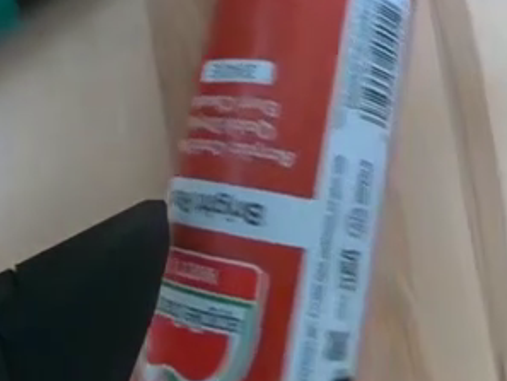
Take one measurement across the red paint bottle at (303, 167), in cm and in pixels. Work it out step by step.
Real span ≈ 4.4 cm
Edges: (181, 141), (385, 186)
Span in the image = √((385 − 181)² + (186 − 141)²) = 209 px
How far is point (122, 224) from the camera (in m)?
0.090
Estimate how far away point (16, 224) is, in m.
0.129
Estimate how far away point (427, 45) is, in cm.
18.1
